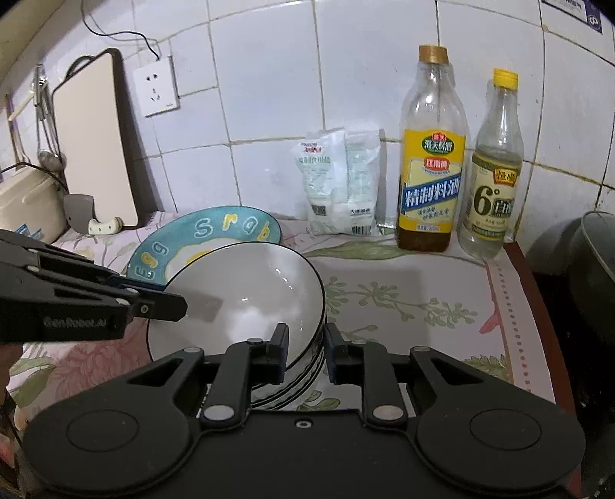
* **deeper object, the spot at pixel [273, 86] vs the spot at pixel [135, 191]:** the spot at pixel [135, 191]
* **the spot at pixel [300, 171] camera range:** 411 millimeters
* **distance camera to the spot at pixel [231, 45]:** 304 millimeters
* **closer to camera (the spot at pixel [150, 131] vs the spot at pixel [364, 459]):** the spot at pixel [364, 459]
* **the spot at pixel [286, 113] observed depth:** 359 millimeters
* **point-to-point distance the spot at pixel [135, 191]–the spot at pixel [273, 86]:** 323 millimeters
